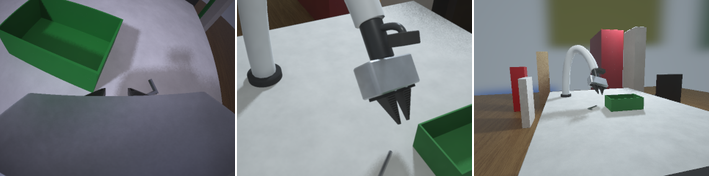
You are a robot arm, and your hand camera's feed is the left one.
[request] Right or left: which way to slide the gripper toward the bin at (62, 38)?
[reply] left
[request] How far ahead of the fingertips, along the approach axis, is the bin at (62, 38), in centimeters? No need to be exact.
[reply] 12 centimeters
